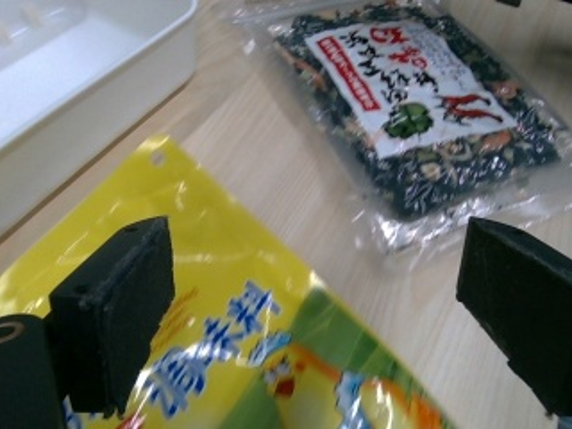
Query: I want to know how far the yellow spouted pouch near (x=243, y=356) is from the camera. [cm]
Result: 14.6
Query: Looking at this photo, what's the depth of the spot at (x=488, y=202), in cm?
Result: 22.2
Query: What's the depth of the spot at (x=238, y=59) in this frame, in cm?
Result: 27.5
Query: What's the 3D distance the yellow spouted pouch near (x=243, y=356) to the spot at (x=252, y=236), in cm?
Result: 5.5
